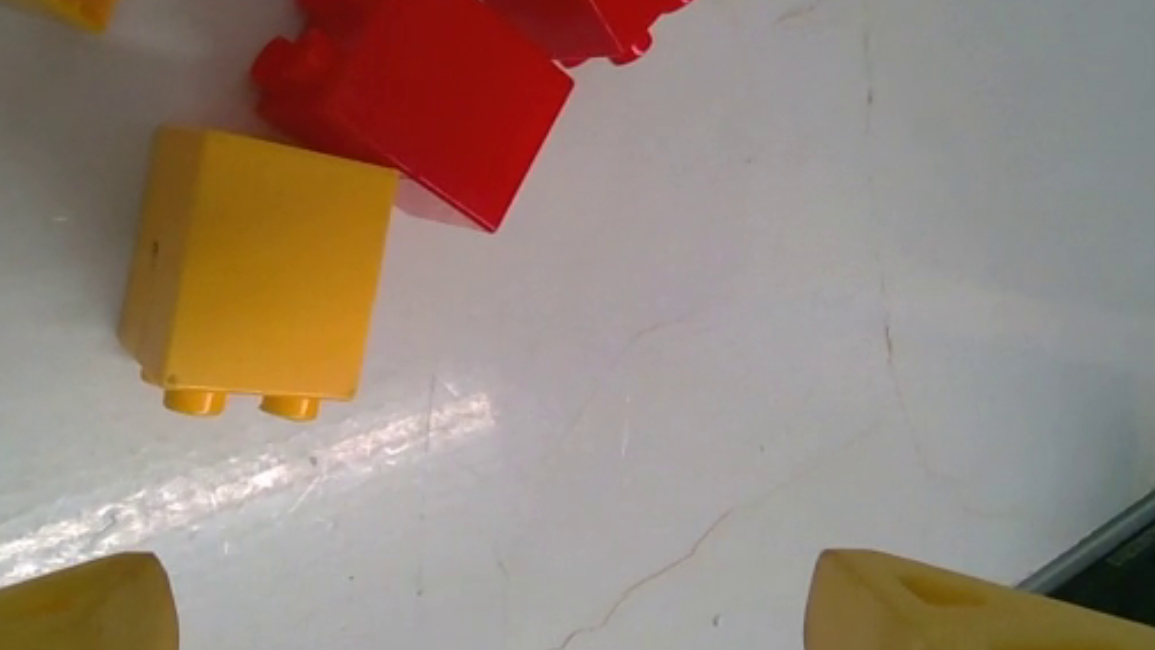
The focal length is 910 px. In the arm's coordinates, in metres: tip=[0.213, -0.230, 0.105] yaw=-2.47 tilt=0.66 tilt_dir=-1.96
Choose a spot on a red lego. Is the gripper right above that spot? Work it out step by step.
Red lego: at (416, 93)
Spot straight below the gripper: (266, 433)
Offset right in the image ≈ 0.025 m
Offset up in the image ≈ 0.054 m
Image right, in the arm's axes = (cos(yaw), sin(yaw)) = (cos(-2.47), sin(-2.47)) = (-0.783, -0.622)
Image up, in the arm's axes = (-sin(yaw), cos(yaw)) = (0.622, -0.783)
Move = offset right × image right + offset up × image up = 0.025 × (-0.783, -0.622) + 0.054 × (0.622, -0.783) = (0.014, -0.058) m
Target = tip + move = (0.213, -0.230) + (0.014, -0.058) = (0.227, -0.288) m
Distance to move = √(0.014² + (-0.058)²) = 0.060 m
Lined up (within 0.02 m)? 0.060 ≥ 0.02, so no
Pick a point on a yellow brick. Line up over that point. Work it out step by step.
Yellow brick: at (256, 265)
Spot straight below the gripper: (266, 433)
Offset right in the image ≈ -0.003 m
Offset up in the image ≈ 0.029 m
Image right, in the arm's axes = (cos(yaw), sin(yaw)) = (cos(-2.47), sin(-2.47)) = (-0.783, -0.622)
Image up, in the arm's axes = (-sin(yaw), cos(yaw)) = (0.622, -0.783)
Move = offset right × image right + offset up × image up = -0.003 × (-0.783, -0.622) + 0.029 × (0.622, -0.783) = (0.020, -0.021) m
Target = tip + move = (0.213, -0.230) + (0.020, -0.021) = (0.233, -0.251) m
Distance to move = √(0.020² + (-0.021)²) = 0.029 m
Lined up already (within 0.02 m)? 0.029 ≥ 0.02, so no
